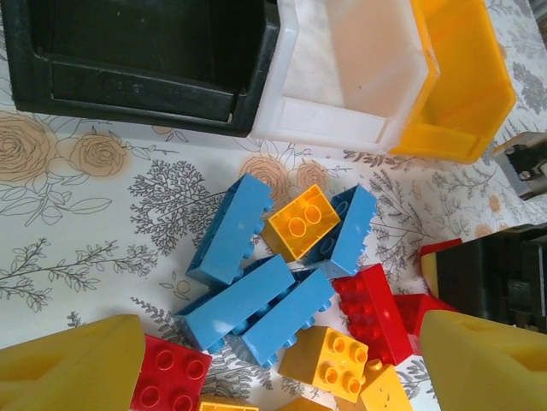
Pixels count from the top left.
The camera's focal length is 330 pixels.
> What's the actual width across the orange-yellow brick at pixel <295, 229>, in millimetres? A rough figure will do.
I'd put it at 32 millimetres.
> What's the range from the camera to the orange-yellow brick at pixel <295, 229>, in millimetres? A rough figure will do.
It's 215 millimetres away.
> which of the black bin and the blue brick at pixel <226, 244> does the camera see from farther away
The black bin is further away.
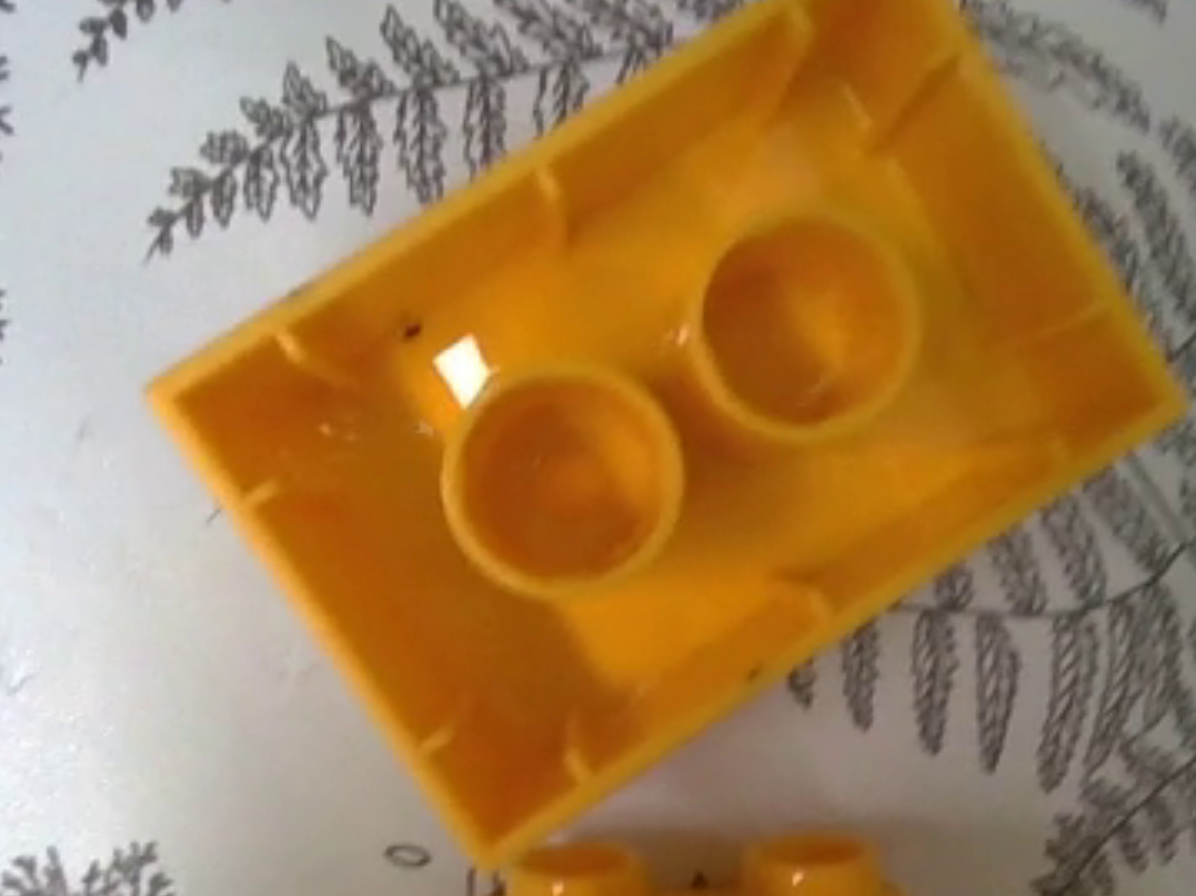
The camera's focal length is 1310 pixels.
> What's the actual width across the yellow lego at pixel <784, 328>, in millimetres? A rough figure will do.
I'd put it at 31 millimetres.
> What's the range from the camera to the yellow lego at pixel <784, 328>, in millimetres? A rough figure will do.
It's 82 millimetres away.
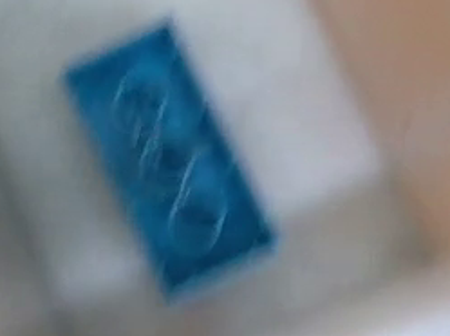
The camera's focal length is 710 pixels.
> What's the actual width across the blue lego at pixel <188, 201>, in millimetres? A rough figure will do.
I'd put it at 29 millimetres.
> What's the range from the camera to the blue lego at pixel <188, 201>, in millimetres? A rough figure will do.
It's 170 millimetres away.
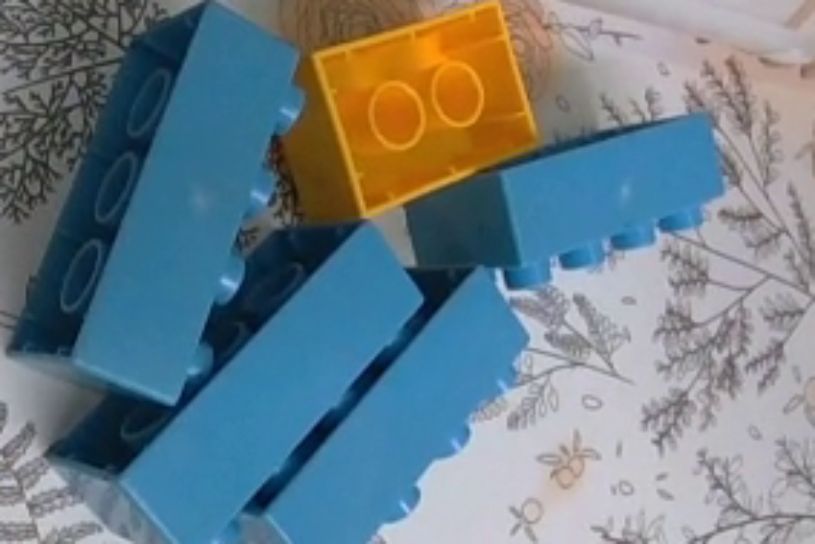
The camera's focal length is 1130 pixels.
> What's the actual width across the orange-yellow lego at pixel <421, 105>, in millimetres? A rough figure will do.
I'd put it at 31 millimetres.
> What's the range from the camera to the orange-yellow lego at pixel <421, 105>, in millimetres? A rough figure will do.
It's 216 millimetres away.
